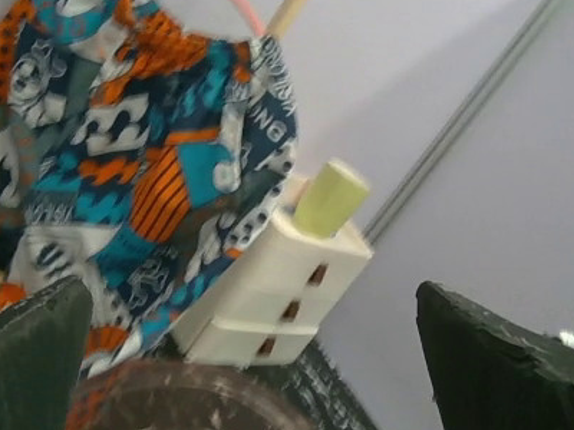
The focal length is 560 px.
depth of pixel (32, 129)
(A) 0.415 m
(B) 0.266 m
(C) 0.648 m
(D) 0.171 m
=> (C) 0.648 m
Am I right that pixel (187, 73) is closer to the camera than pixel (30, 420), or not?
(A) No
(B) Yes
=> (A) No
Estimate the true distance between pixel (478, 268) and pixel (525, 139).
(A) 0.157 m
(B) 0.258 m
=> (B) 0.258 m
